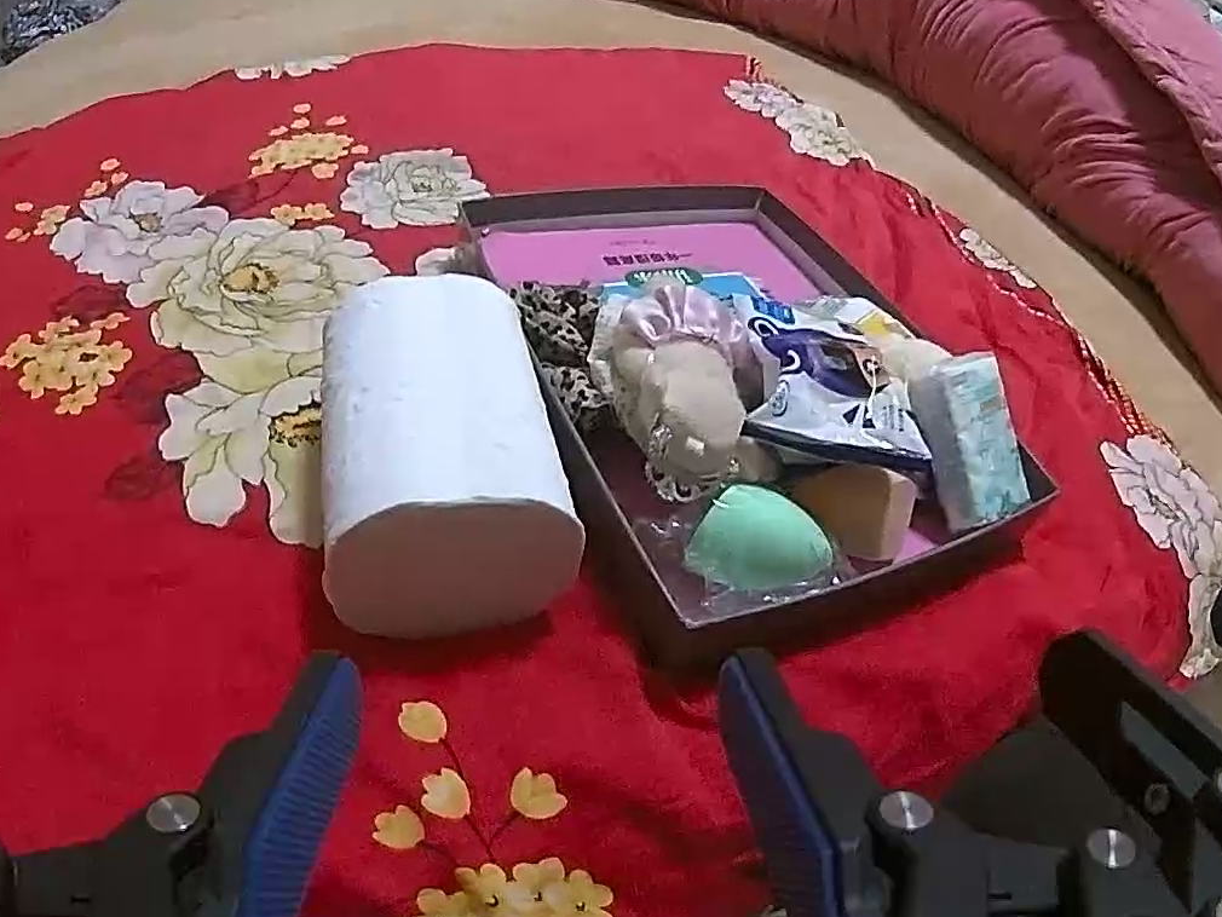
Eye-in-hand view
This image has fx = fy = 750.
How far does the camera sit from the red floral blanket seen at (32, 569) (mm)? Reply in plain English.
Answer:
From where the picture was taken, the red floral blanket seen at (32, 569) is about 275mm away.
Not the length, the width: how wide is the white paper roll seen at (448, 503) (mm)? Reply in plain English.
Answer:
The estimated width of the white paper roll seen at (448, 503) is 82mm.
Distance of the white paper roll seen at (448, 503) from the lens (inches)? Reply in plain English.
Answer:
The white paper roll seen at (448, 503) appears at a camera distance of 9.0in.
